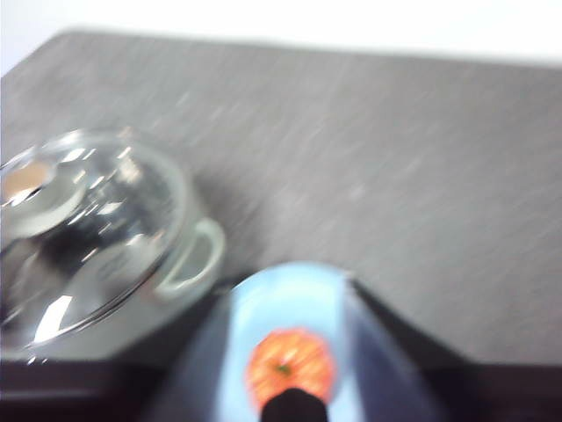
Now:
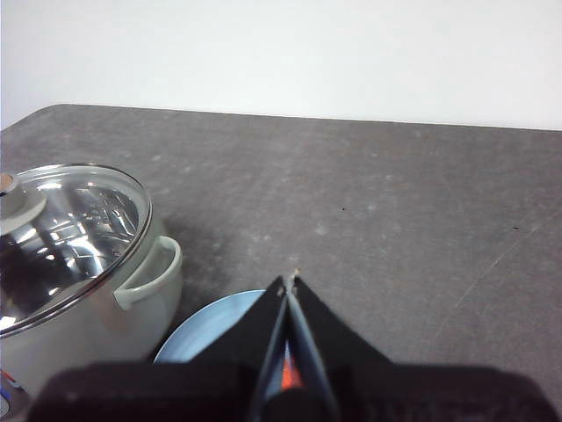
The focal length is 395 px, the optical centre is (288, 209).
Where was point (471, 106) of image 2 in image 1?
[530, 41]
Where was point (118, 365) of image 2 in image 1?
on the gripper
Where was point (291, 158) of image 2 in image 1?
[325, 103]
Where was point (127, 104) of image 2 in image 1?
[144, 30]
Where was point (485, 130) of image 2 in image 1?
[542, 69]
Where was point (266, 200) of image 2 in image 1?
[299, 156]
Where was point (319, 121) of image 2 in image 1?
[355, 55]
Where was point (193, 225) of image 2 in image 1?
[225, 183]
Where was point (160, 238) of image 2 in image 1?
[200, 225]
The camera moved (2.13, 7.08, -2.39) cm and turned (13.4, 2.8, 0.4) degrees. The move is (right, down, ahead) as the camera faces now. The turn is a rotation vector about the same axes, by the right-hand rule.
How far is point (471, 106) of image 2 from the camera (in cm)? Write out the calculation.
In image 1: (530, 41)
Lens distortion: small
Without the rotation = (530, 41) rotated by (-13.4, -2.8, -0.4) degrees = (489, 143)
Shift in y = 143 - 106 = 37 px
Pixels from centre = 143 - 209 = -66 px
Depth = (focal length * move down - pixels from centre * move ahead) / shift = (395 * 7.08 - (-66) * (-2.39)) / 37 = (2796.6 - 157.74) / 37 = 2638.86 / 37 = 71.3 cm
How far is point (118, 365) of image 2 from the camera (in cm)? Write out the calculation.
In image 1: it moves with the camera, so can't triangulate
Estimated depth ~ 5.7 cm
